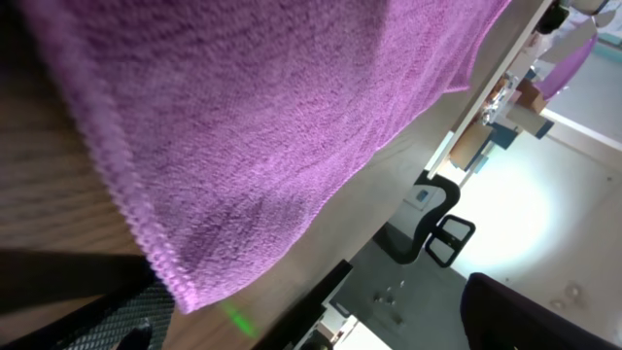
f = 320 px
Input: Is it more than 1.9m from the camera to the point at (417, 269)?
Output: yes
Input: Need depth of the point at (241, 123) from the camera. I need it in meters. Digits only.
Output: 0.08
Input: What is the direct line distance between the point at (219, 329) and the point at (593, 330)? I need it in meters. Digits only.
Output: 3.97
